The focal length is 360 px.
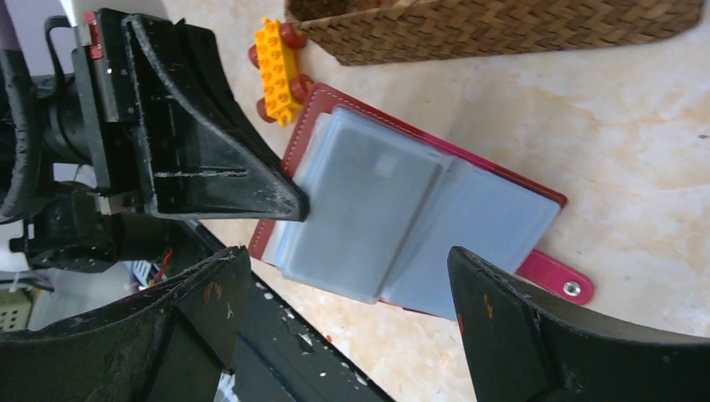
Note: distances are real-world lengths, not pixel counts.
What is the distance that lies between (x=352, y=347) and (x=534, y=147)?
0.718ft

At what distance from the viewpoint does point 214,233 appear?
0.429 metres

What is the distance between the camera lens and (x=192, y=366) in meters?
0.097

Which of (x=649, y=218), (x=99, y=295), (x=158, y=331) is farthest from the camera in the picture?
(x=99, y=295)

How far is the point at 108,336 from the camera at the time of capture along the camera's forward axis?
6.4 cm

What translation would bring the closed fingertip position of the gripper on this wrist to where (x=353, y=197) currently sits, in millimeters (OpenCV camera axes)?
(3, -24, 31)

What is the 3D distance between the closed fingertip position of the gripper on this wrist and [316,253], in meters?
0.046

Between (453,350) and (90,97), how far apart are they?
0.275 m

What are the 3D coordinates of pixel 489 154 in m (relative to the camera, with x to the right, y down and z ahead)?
(0.100, -0.036, 0.269)

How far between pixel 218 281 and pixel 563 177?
0.745 feet

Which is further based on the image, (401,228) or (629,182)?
(629,182)

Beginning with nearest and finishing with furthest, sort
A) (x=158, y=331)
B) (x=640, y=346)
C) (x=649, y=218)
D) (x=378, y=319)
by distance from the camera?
(x=640, y=346)
(x=158, y=331)
(x=649, y=218)
(x=378, y=319)

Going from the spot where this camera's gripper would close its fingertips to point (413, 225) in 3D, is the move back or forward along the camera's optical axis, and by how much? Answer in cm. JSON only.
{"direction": "forward", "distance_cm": 3.8}

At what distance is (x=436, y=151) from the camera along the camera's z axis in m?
0.174

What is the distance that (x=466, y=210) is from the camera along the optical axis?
0.190 metres

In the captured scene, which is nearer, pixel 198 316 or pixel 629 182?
pixel 198 316

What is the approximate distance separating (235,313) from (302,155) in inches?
3.18

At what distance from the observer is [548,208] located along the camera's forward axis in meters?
0.193

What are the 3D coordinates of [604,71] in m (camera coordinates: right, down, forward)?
(0.163, -0.086, 0.233)

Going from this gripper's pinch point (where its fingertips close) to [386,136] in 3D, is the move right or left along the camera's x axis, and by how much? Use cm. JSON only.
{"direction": "right", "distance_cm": 1.9}

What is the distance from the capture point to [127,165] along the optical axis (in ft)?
0.618

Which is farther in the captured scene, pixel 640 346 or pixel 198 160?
pixel 198 160

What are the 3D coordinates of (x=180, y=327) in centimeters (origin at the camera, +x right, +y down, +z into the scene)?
(-4.4, 3.1, 9.0)

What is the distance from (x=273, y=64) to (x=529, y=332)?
1.134ft

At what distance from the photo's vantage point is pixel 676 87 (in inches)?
8.41

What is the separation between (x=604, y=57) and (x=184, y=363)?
28.6 cm

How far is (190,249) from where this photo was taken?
43.6cm
